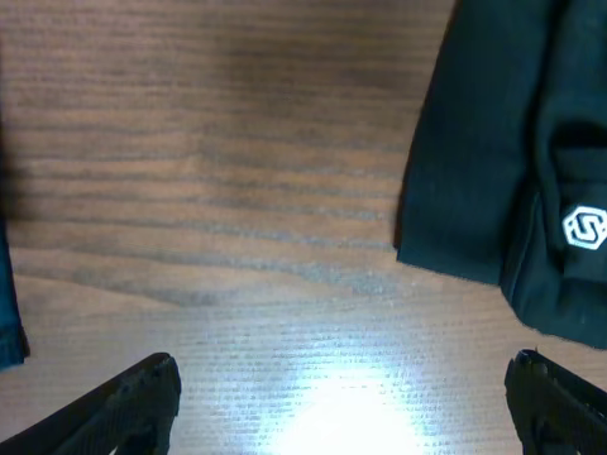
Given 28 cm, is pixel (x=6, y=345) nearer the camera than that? yes
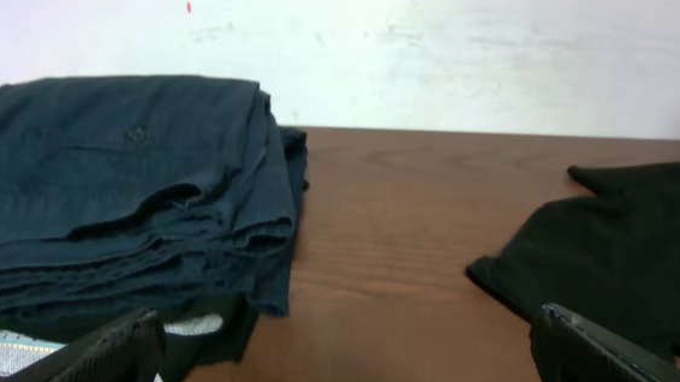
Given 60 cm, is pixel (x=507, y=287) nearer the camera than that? yes
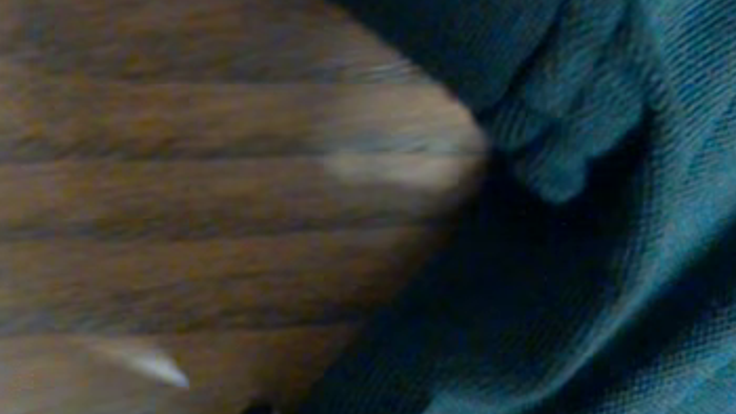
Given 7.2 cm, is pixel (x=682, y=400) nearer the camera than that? no
